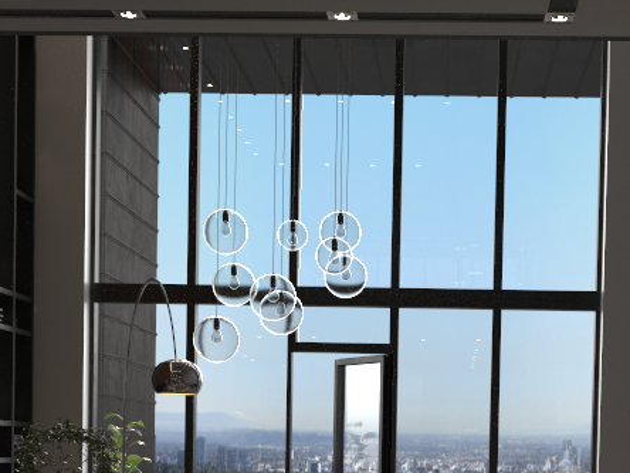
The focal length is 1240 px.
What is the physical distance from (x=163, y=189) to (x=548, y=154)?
3.25 m

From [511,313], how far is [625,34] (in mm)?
6085

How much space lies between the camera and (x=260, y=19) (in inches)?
180

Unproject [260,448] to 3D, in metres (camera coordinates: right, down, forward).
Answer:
(-0.47, 1.77, 10.48)

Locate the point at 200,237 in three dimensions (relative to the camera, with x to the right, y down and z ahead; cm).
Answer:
(-96, 3, 1083)

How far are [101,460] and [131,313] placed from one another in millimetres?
6268

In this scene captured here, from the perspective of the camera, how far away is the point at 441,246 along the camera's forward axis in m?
10.6

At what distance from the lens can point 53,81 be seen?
10905 millimetres

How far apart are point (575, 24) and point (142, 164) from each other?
22.8 ft

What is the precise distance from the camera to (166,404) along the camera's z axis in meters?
10.6

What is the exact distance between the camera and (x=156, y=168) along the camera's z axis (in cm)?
1098

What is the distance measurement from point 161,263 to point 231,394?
49.5 inches

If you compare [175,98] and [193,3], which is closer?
[193,3]

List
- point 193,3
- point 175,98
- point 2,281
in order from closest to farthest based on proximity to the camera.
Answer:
1. point 193,3
2. point 2,281
3. point 175,98

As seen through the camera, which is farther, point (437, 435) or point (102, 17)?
point (437, 435)

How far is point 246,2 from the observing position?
14.4 feet

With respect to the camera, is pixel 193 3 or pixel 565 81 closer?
pixel 193 3

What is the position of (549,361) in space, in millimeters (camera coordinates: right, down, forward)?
(1966, 1024, 10343)

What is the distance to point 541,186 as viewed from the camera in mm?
10597

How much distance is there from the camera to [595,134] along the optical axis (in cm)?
1062

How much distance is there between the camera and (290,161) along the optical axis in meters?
10.9

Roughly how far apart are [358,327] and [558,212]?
193cm

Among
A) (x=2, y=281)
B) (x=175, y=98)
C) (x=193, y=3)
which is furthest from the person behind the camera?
(x=175, y=98)
